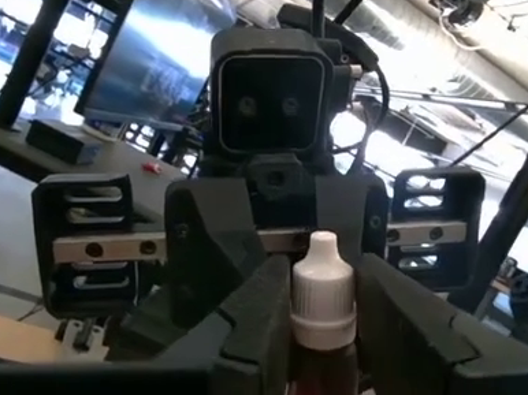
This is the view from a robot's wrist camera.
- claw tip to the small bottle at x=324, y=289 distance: 1.2 centimetres
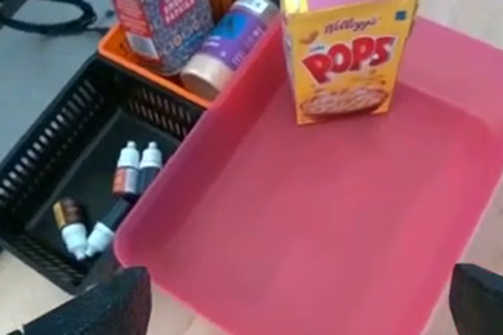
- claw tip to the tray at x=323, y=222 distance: 26.2 centimetres
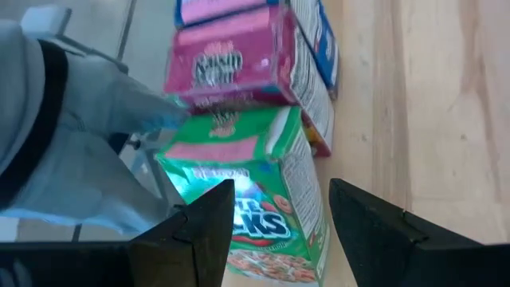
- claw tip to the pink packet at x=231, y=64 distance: 6.3 centimetres
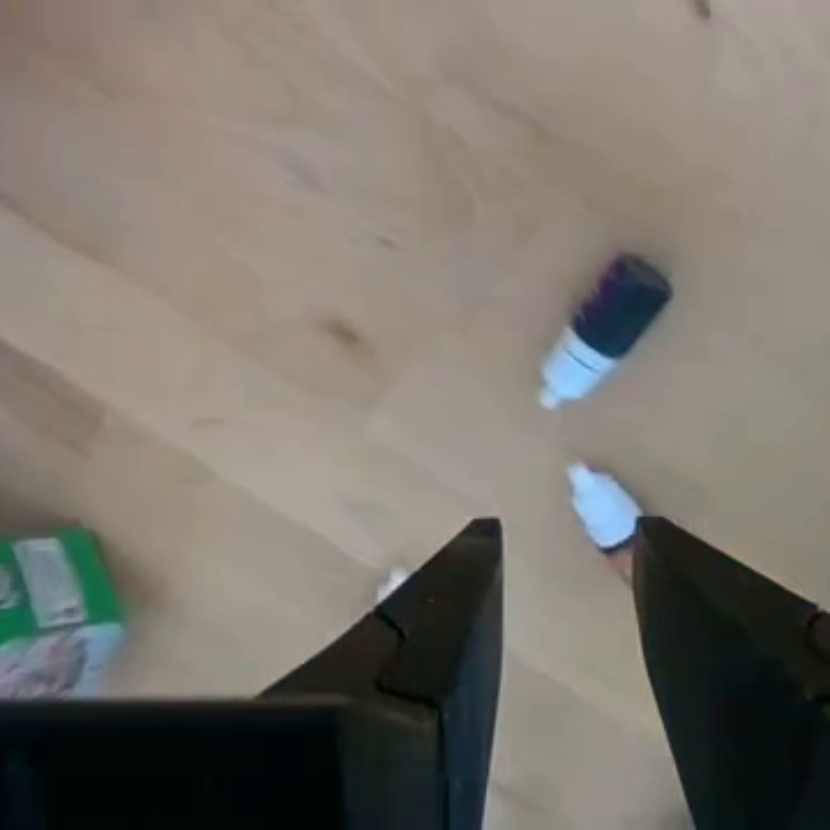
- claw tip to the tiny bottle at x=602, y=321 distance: 9.4 centimetres
